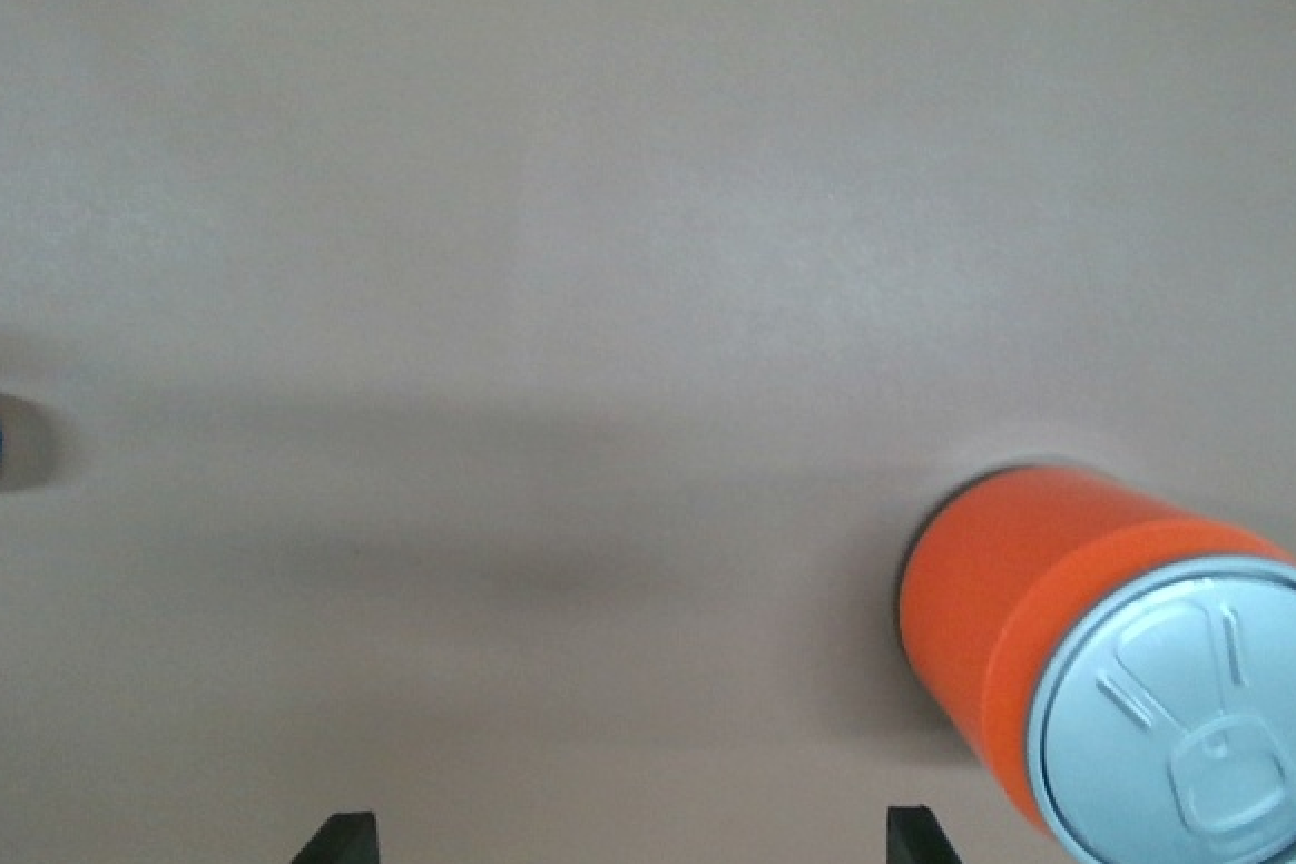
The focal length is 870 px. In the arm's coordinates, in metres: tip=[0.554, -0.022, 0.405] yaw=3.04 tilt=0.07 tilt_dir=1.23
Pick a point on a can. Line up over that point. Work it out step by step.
Can: at (1172, 693)
Where the gripper would land: (678, 481)
Gap right in the image ≈ 0.221 m
Gap up in the image ≈ -0.066 m
Image right, in the arm's axes = (cos(yaw), sin(yaw)) = (cos(3.04), sin(3.04)) = (-0.995, 0.101)
Image up, in the arm's axes = (-sin(yaw), cos(yaw)) = (-0.101, -0.995)
Move = gap right × image right + gap up × image up = 0.221 × (-0.995, 0.101) + (-0.066) × (-0.101, -0.995) = (-0.213, 0.088) m
New position = tip + move = (0.554, -0.022) + (-0.213, 0.088) = (0.341, 0.066) m
Length of the move = √((-0.213)² + 0.088²) = 0.230 m
Lined up before moving (within 0.02 m)? 0.230 ≥ 0.02, so no
